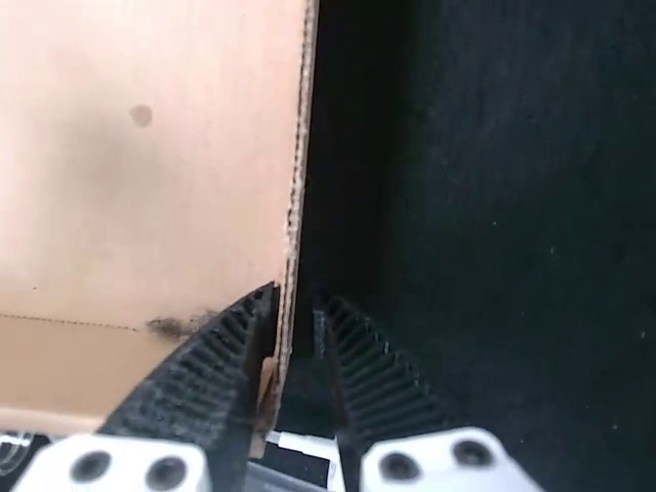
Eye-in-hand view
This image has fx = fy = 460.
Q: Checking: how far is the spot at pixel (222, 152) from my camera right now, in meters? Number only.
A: 0.152
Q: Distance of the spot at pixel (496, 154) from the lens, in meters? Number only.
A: 0.140
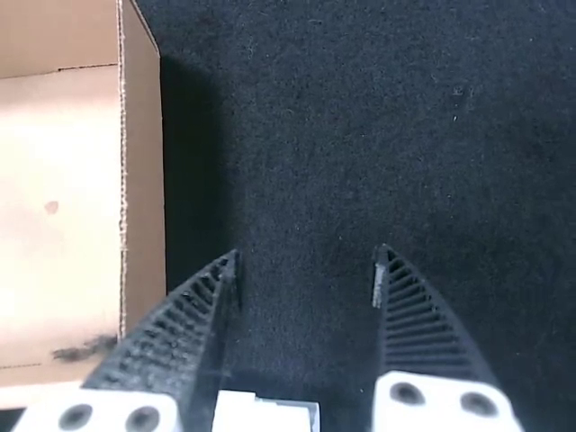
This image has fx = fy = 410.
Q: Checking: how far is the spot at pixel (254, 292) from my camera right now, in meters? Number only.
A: 0.174
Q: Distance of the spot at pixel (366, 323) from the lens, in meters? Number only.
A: 0.169
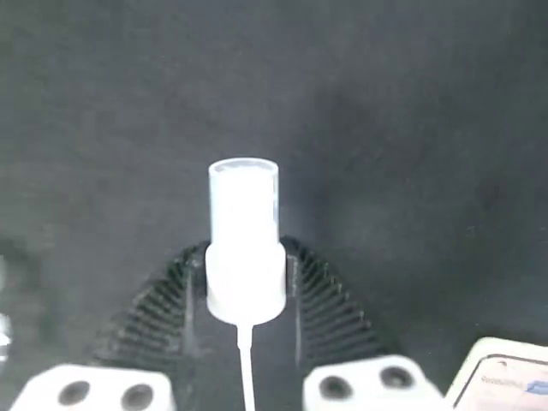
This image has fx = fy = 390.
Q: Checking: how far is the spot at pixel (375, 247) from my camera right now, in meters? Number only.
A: 0.163
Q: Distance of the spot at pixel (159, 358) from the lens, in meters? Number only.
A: 0.086
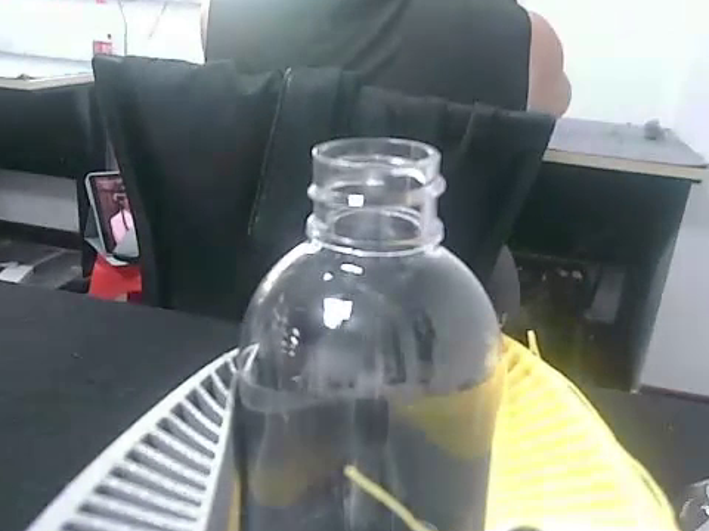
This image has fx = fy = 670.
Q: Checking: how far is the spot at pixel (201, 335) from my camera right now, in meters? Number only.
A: 0.497
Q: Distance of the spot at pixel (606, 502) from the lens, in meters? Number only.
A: 0.088
